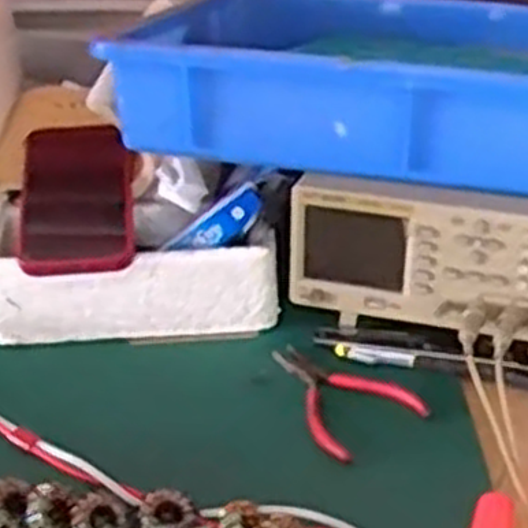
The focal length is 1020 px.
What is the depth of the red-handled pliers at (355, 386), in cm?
70.1
